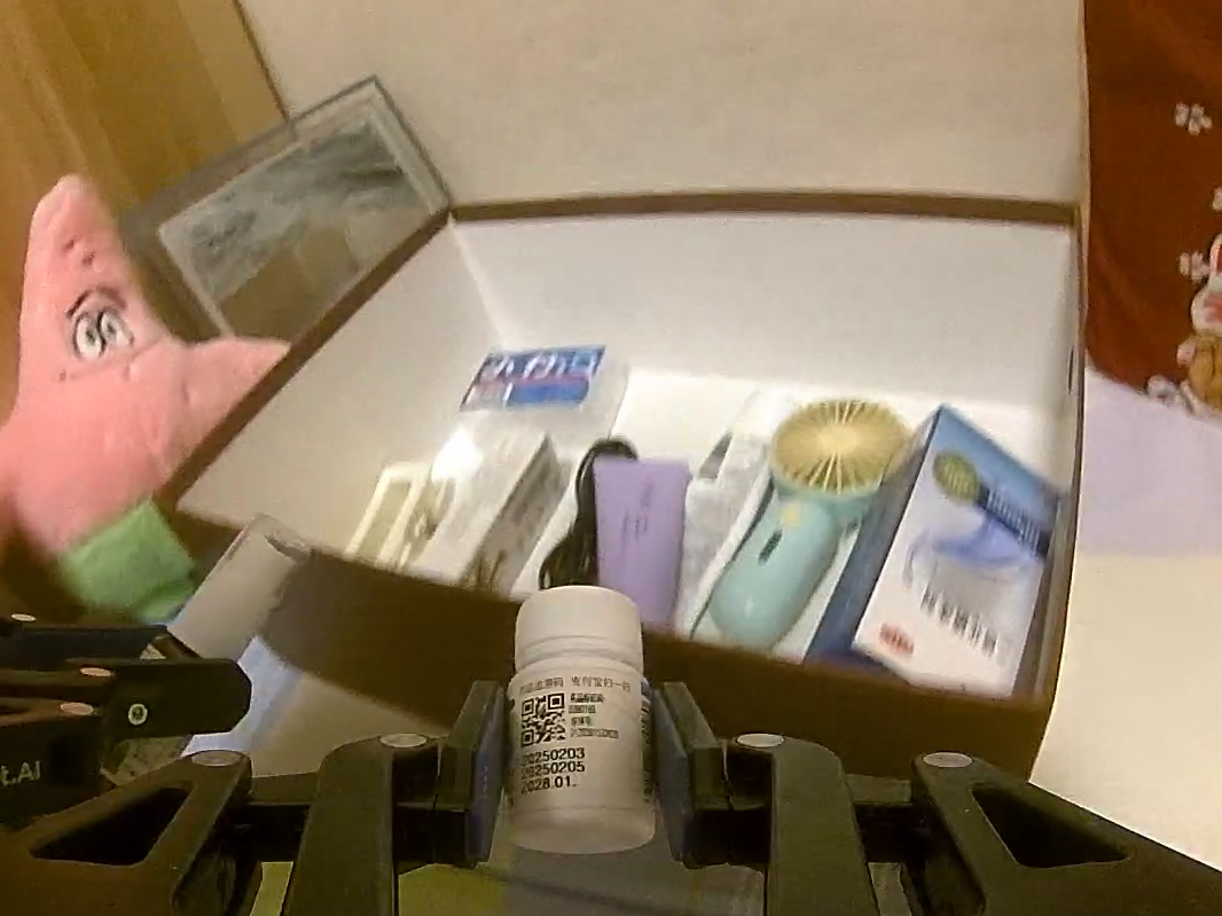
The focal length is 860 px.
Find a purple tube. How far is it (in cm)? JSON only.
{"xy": [640, 499], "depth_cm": 38.8}
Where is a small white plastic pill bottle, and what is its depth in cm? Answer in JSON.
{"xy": [577, 690], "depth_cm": 13.3}
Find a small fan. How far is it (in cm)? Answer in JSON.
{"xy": [838, 447], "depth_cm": 35.9}
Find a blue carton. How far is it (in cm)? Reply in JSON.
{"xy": [939, 582], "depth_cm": 26.9}
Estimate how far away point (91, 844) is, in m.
0.070
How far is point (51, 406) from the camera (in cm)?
39.2
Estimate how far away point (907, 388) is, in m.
0.412
